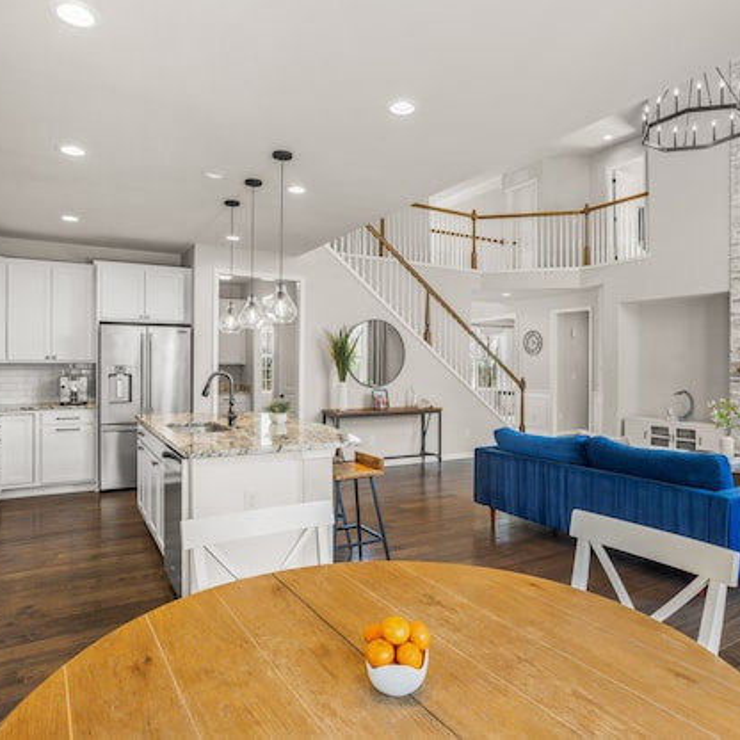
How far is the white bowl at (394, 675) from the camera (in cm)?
104.9
